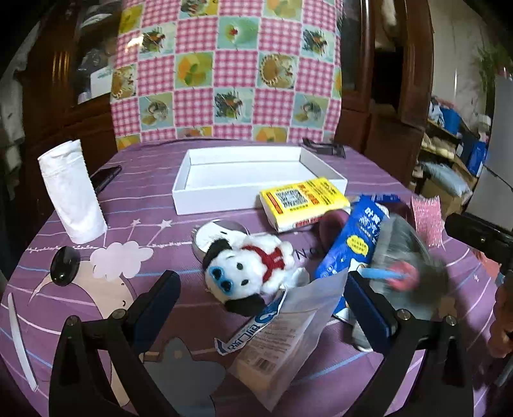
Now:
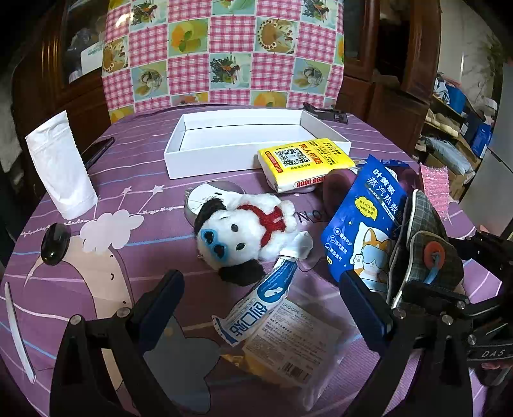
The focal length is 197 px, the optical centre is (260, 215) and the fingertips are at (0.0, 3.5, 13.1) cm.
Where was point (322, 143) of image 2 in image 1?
[319, 183]
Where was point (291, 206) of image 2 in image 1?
[290, 247]
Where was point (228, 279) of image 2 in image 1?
[233, 311]
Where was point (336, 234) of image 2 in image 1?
[329, 270]
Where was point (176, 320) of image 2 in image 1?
[184, 344]
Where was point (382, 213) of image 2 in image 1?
[373, 249]
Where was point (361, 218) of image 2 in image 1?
[353, 255]
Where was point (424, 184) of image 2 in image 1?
[415, 217]
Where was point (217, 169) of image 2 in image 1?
[221, 207]
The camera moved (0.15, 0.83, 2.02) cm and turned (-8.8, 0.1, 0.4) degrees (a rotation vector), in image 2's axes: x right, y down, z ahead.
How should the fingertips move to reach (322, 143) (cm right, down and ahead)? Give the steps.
Same point in image 1: (319, 183)
Lens distortion: small
With the camera's turn undone = (319, 183) rotated by (8.8, -0.1, -0.4) degrees = (321, 150)
Parallax in y = 150 - 143 = 7 px, too small to triangulate
Estimated depth ≈ 23.2 cm
Right of the camera ≈ 7.9 cm
Down from the camera ≈ -9.2 cm
From the fingertips = (right, down, depth) - fingertips = (7.9, -9.2, 23.2) - (0.0, 3.5, 13.1) = (7.9, -12.7, 10.1) cm
Is that point where the fingertips would close? no
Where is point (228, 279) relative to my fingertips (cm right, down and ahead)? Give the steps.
Same point in image 1: (233, 311)
Lens distortion: small
With the camera's turn undone = (233, 311) rotated by (8.8, -0.1, -0.4) degrees = (235, 276)
Parallax in x = 235 - 228 = 7 px, too small to triangulate
Estimated depth ≈ 13.7 cm
Right of the camera ≈ -2.3 cm
Down from the camera ≈ 4.7 cm
From the fingertips = (right, down, depth) - fingertips = (-2.3, 4.7, 13.7) - (0.0, 3.5, 13.1) = (-2.3, 1.2, 0.6) cm
Is that point where the fingertips would close? maybe
